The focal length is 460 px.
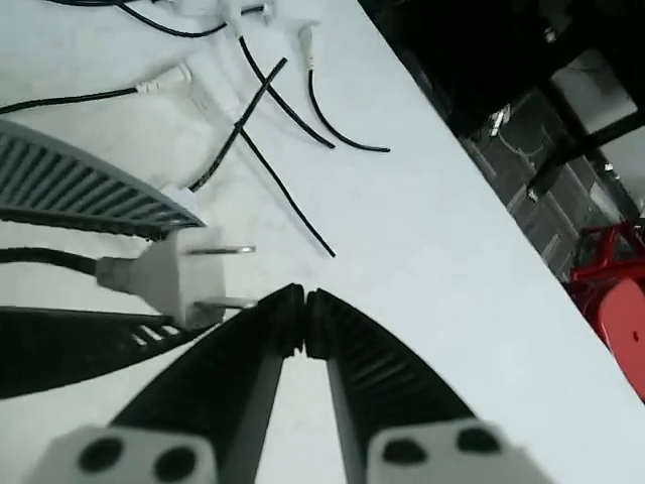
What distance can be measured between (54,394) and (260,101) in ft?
0.878

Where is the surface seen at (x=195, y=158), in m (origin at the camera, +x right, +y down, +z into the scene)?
(-0.095, -0.060, 0.354)

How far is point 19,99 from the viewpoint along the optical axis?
12.05 inches

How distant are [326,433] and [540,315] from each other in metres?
0.282

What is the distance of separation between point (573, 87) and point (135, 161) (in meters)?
2.246

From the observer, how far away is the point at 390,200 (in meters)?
0.435

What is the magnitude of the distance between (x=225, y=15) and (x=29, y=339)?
354 mm

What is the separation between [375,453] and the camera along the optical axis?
0.245 feet

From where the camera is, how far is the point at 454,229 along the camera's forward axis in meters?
0.464

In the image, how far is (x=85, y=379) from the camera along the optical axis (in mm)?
118

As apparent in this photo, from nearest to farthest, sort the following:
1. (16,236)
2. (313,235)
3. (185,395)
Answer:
(185,395), (16,236), (313,235)

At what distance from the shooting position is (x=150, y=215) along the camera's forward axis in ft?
0.420

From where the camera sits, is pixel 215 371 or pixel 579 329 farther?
pixel 579 329

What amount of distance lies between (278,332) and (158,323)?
37mm

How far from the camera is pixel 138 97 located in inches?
13.66

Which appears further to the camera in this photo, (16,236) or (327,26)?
(327,26)

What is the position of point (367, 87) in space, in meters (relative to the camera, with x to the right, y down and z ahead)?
(0.051, -0.152, 0.469)

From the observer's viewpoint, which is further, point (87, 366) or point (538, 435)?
point (538, 435)

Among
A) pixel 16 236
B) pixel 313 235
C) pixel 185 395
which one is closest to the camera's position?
pixel 185 395

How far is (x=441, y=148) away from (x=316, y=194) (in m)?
0.177

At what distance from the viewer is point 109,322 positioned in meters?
0.124

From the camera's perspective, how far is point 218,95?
0.359 meters

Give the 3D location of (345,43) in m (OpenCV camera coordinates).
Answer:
(0.028, -0.198, 0.473)
